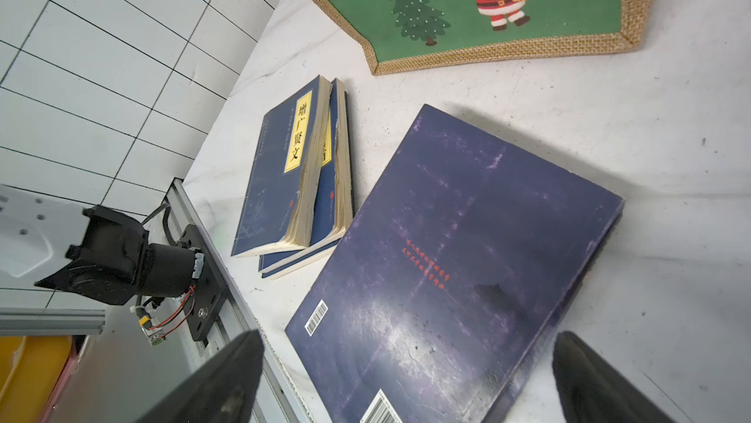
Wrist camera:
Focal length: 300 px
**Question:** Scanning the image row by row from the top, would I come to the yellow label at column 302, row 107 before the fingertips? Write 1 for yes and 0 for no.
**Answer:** 1.

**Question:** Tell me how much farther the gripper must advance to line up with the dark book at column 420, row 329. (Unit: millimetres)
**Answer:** Roughly 64 mm.

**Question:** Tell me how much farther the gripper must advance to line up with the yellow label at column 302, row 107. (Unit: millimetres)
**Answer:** Roughly 284 mm.

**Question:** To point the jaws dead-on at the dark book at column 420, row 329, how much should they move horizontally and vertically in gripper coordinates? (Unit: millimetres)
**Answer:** Right: 7 mm / down: 74 mm.

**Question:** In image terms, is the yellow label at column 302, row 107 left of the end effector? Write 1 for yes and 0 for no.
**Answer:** 1

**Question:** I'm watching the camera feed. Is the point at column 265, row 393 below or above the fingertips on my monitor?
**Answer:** Below.

